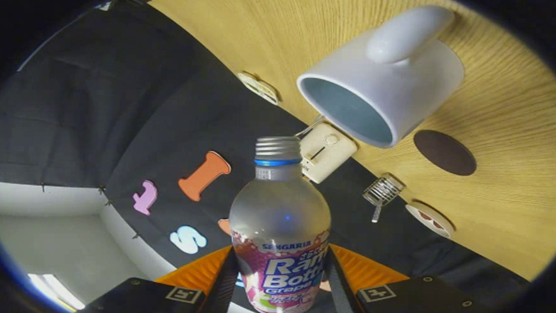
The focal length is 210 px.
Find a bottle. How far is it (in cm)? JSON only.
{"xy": [279, 210], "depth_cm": 10.4}
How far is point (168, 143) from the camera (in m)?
0.849
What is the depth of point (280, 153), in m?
0.109
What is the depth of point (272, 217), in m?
0.103
